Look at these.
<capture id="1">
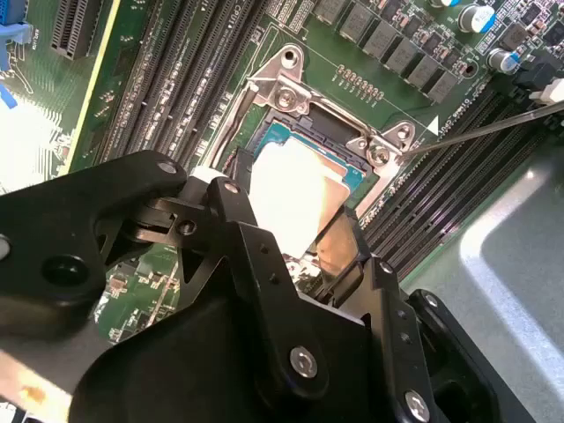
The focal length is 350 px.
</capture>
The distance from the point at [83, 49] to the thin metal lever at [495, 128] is 5.4 inches.
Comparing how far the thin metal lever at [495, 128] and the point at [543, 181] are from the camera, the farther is the point at [543, 181].
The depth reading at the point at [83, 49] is 4.6 inches.
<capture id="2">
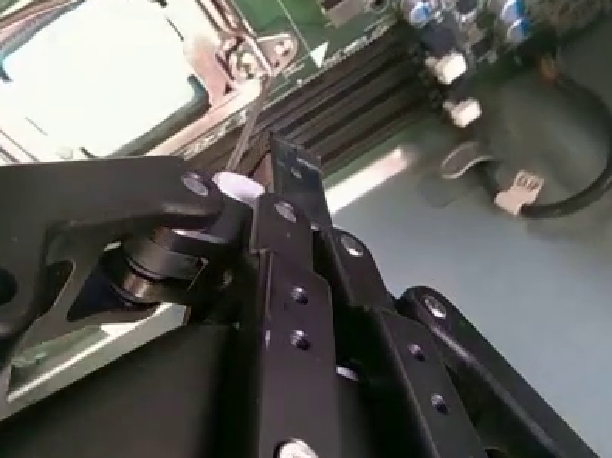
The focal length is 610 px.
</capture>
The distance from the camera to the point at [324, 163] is 8.6 inches.
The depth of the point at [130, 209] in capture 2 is 3.7 inches.
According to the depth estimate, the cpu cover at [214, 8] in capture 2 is 6.5 inches from the camera.
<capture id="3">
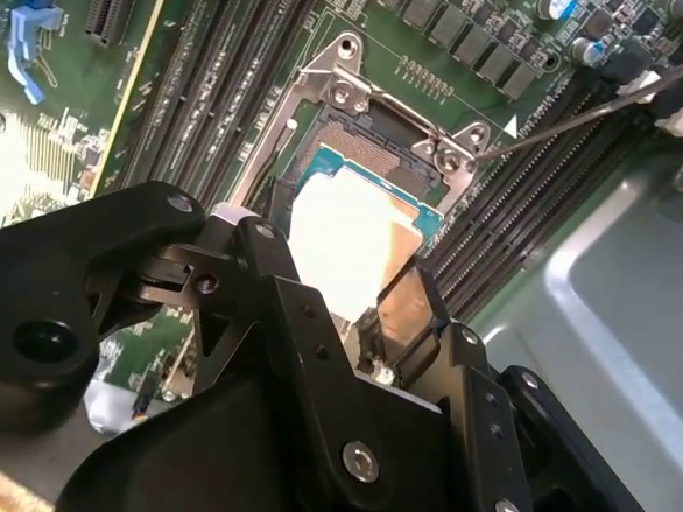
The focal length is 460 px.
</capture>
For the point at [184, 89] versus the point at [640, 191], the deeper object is the point at [640, 191].
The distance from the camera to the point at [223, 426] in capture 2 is 2.8 inches.
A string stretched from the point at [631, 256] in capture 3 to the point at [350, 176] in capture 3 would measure 4.4 inches.
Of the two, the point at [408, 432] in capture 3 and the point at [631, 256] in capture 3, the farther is the point at [631, 256] in capture 3.
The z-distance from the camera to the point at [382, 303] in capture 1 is 3.8 inches.
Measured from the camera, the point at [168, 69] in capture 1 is 4.9 inches away.
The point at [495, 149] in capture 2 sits 8.4 inches from the camera.
